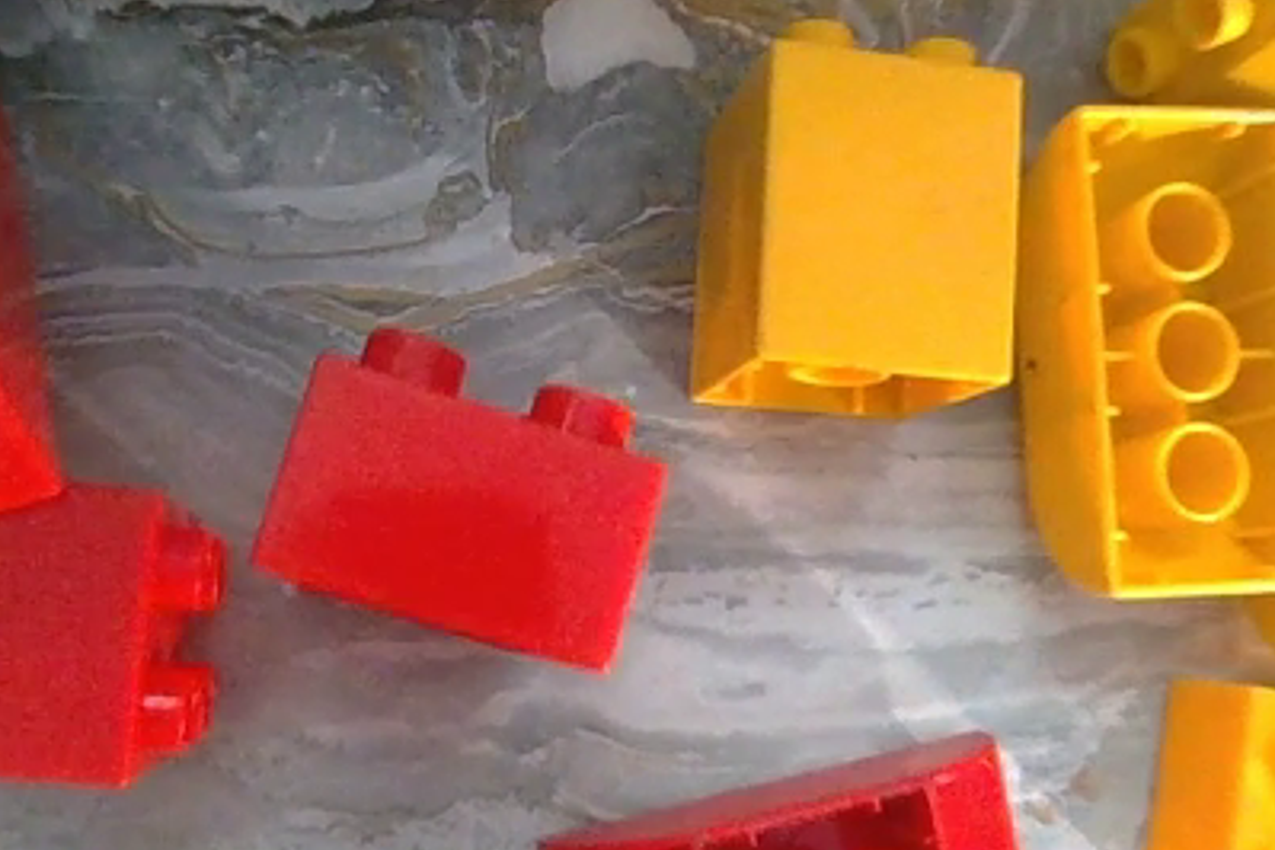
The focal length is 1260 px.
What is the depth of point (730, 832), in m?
0.15
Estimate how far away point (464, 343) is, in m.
0.17
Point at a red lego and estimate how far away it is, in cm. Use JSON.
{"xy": [458, 516], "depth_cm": 10.5}
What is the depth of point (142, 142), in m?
0.17
